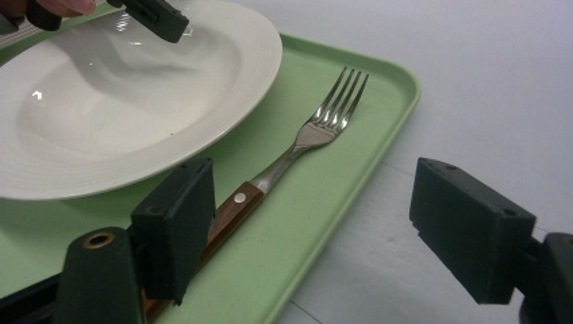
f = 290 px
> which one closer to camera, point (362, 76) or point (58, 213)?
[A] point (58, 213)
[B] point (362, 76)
A
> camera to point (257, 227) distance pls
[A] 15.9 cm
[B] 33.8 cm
A
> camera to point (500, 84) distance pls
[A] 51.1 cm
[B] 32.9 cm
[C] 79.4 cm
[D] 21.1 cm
D
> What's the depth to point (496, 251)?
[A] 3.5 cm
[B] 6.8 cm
B
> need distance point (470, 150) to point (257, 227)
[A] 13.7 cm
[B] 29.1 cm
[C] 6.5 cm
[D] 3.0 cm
A
